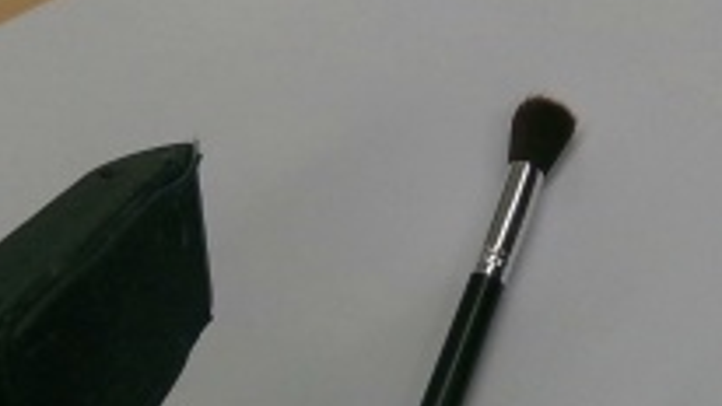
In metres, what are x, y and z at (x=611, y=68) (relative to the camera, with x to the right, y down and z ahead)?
(0.103, -0.055, 0.301)

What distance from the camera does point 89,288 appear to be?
74mm

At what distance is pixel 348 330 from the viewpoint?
0.848ft

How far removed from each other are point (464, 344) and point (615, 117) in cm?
11.4

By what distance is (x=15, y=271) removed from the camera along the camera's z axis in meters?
0.07

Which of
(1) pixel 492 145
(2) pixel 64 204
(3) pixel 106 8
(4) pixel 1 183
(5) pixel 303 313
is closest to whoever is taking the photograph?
(2) pixel 64 204

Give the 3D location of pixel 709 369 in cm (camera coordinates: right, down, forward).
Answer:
(10.7, 5.2, 22.7)

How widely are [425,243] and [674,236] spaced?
8.7 centimetres

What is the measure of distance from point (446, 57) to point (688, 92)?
0.332 feet

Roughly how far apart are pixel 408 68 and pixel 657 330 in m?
0.15

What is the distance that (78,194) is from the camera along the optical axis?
3.33 inches

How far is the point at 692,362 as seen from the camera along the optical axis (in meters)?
0.23

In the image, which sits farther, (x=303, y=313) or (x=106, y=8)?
(x=106, y=8)

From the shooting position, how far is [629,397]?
228 mm

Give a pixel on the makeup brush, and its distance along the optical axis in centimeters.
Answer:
(481, 306), 24.4 centimeters

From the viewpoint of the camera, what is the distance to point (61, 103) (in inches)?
13.60

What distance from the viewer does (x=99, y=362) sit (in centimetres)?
7.6
